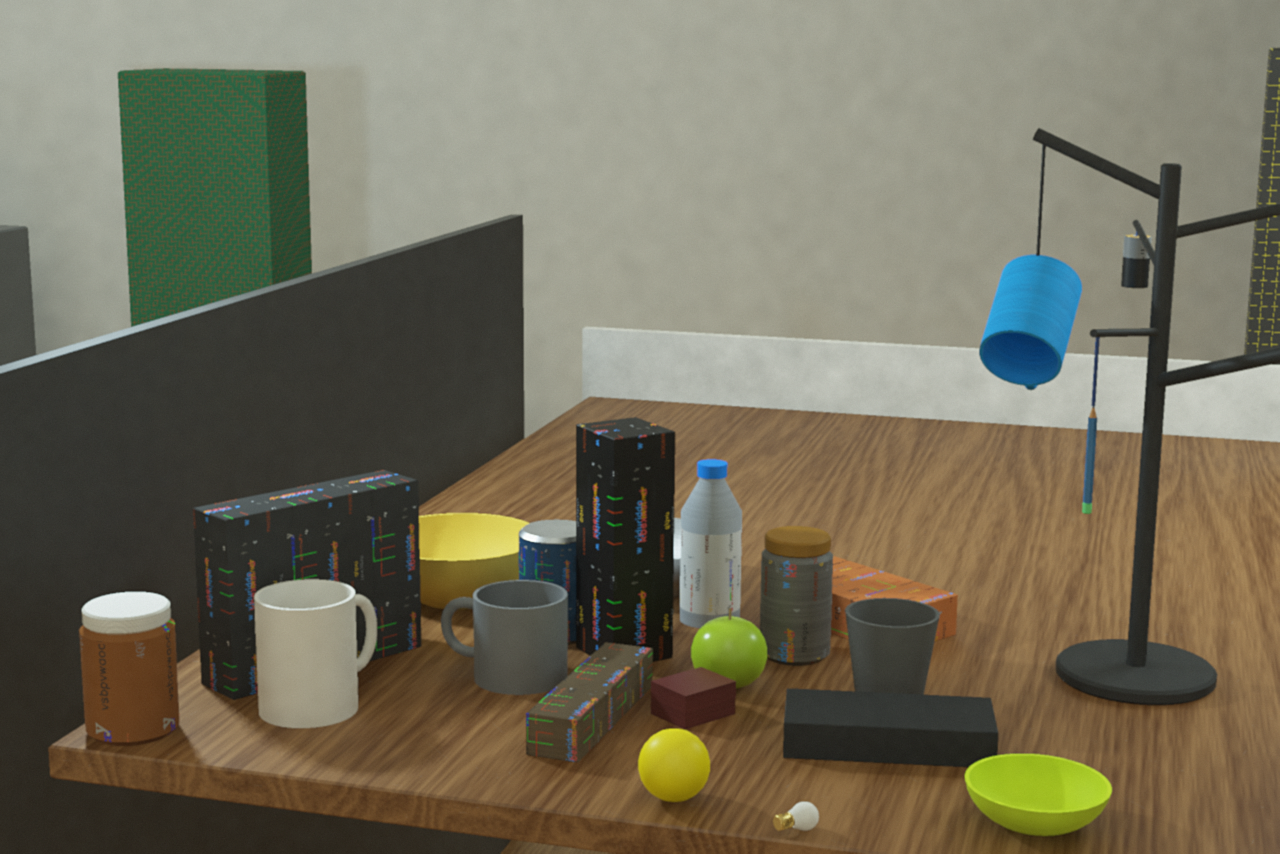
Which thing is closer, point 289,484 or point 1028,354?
point 1028,354

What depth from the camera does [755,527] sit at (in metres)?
2.23

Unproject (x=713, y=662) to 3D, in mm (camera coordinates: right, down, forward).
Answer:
(67, 213, 1666)

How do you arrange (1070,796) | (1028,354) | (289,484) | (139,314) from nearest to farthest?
(1070,796)
(1028,354)
(289,484)
(139,314)

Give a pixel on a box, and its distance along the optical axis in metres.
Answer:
(588, 702), 1.556 metres

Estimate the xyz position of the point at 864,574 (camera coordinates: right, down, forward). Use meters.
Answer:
(0.232, 0.152, 1.901)

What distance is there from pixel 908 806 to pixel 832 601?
41.3 cm

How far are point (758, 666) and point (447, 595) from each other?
36.7 cm

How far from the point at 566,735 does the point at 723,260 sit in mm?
3233

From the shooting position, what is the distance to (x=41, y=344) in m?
4.07

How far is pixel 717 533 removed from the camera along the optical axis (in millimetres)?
1838

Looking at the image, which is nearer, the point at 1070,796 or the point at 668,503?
the point at 1070,796

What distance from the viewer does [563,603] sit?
168.7cm

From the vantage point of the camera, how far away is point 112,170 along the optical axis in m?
4.05

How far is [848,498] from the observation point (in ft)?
7.76

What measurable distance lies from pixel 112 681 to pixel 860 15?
353.4cm

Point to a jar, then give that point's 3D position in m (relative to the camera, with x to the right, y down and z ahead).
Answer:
(796,595), at (0.148, 0.159, 1.735)

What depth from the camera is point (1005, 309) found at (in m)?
1.66

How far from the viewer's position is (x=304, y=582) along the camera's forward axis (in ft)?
5.42
